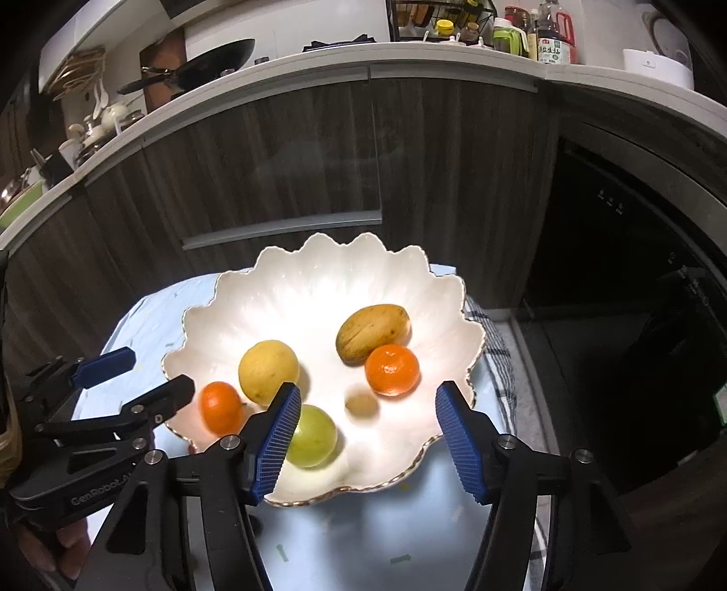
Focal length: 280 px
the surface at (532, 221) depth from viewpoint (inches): 24
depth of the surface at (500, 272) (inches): 29
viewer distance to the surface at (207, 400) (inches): 7
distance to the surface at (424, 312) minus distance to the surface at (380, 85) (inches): -6
